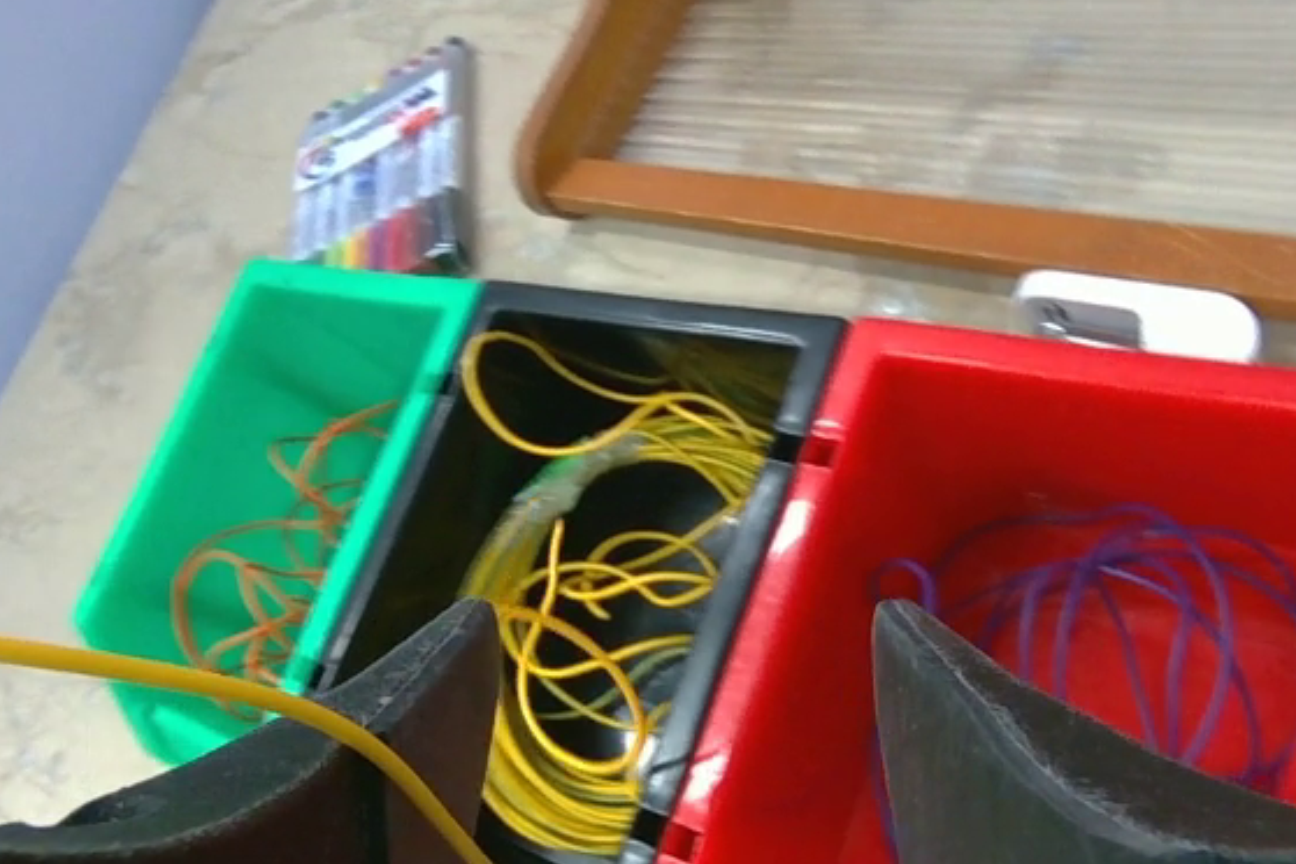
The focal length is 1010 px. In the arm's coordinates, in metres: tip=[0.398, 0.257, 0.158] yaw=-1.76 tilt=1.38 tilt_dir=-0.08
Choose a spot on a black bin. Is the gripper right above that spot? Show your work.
Black bin: at (646, 314)
Spot straight below the gripper: (945, 791)
Offset right in the picture: about -0.044 m
Offset up in the picture: about 0.113 m
Picture right, in the arm's axes = (cos(yaw), sin(yaw)) = (cos(-1.76), sin(-1.76)) = (-0.188, -0.982)
Picture up, in the arm's axes = (-sin(yaw), cos(yaw)) = (0.982, -0.188)
Move = offset right * picture right + offset up * picture up = -0.044 * (-0.188, -0.982) + 0.113 * (0.982, -0.188) = (0.119, 0.022) m
New position = tip + move = (0.398, 0.257) + (0.119, 0.022) = (0.517, 0.279) m
Distance to move = sqrt(0.119^2 + 0.022^2) = 0.121 m
Lined up (within 0.02 m)? 0.121 >= 0.02, so no
